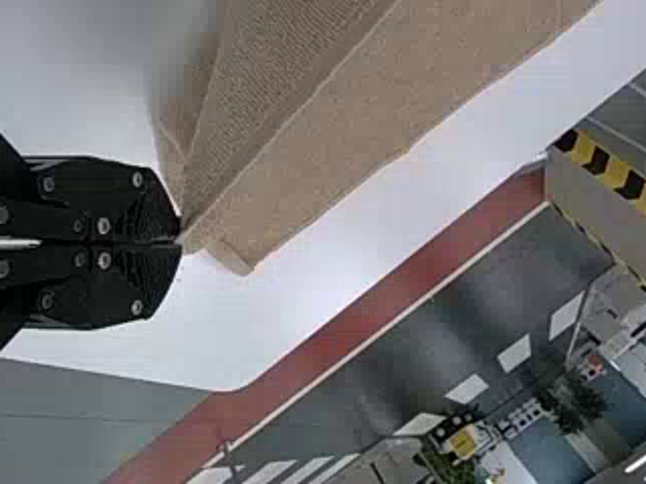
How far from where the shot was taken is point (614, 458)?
449.51 inches

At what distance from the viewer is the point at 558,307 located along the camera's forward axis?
577.3 cm

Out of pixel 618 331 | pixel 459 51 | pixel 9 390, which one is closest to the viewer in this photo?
pixel 459 51

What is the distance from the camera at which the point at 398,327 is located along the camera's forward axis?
10.688 feet

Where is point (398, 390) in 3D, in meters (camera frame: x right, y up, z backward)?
(0.792, -1.553, -4.578)

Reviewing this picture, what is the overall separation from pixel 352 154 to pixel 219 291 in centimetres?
19.5

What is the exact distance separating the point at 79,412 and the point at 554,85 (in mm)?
2217

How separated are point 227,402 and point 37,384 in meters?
1.17

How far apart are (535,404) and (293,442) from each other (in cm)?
1127.6

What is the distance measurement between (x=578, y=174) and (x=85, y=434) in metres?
2.82

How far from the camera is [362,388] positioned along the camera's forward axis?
3884mm

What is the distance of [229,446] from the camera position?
320.7cm

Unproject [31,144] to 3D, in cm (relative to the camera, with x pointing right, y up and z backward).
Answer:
(-17.2, 5.8, -25.7)

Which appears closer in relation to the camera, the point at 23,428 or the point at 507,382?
the point at 23,428

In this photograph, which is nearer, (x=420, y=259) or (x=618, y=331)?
(x=420, y=259)

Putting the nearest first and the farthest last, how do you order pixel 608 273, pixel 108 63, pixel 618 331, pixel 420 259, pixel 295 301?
pixel 108 63 → pixel 295 301 → pixel 420 259 → pixel 608 273 → pixel 618 331

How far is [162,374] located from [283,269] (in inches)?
7.38

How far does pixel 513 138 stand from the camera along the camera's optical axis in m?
0.52

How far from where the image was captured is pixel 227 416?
281.0cm

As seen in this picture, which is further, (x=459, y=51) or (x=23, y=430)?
(x=23, y=430)

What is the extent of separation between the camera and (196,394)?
7.876 ft

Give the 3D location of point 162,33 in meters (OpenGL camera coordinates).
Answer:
(-0.092, 0.120, -0.250)

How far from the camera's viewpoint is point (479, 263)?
123.97 inches
